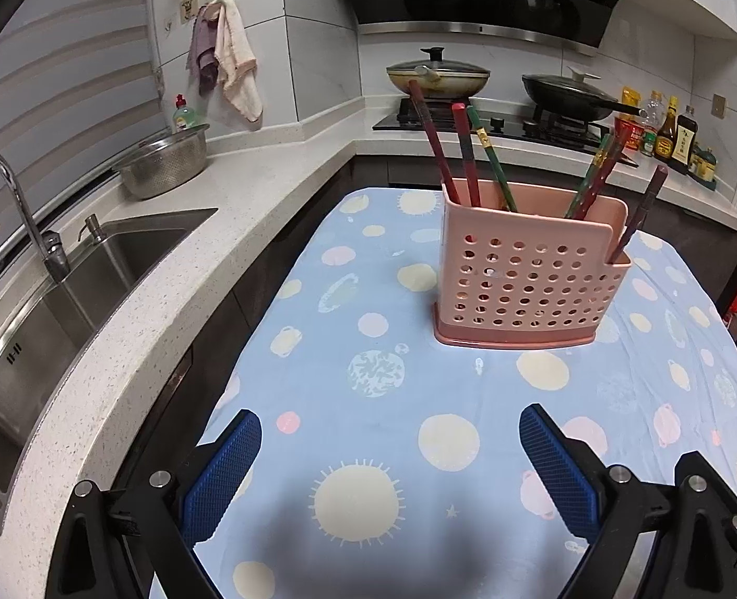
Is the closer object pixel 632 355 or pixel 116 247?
pixel 632 355

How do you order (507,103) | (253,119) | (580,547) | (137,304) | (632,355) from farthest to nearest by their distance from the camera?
(507,103) > (253,119) > (137,304) > (632,355) > (580,547)

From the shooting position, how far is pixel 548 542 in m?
0.154

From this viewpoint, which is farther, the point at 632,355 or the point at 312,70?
the point at 312,70

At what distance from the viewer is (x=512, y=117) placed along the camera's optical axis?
94.1cm

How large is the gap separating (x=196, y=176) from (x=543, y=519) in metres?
0.878

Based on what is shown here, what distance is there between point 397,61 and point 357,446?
130.6cm

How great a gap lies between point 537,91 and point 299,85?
679 millimetres

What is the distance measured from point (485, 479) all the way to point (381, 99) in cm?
131.5

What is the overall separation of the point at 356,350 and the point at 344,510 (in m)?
0.151

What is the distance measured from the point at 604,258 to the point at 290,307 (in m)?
0.321

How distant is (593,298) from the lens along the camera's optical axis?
0.828ft

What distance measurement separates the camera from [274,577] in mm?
155

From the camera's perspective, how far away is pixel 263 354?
0.308 metres

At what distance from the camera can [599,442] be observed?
204 mm

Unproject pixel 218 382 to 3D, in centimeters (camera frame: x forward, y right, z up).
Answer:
(35.3, -18.4, -9.8)

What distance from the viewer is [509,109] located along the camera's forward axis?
3.257 feet

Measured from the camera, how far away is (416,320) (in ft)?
1.077

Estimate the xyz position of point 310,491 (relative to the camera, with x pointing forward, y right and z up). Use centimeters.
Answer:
(20.7, -4.5, -14.3)

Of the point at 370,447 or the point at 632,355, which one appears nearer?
the point at 370,447

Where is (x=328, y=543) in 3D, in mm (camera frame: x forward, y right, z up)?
(177, -31, -170)

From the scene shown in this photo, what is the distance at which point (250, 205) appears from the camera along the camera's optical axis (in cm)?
45.7

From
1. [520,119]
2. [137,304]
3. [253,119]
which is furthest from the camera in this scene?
[520,119]
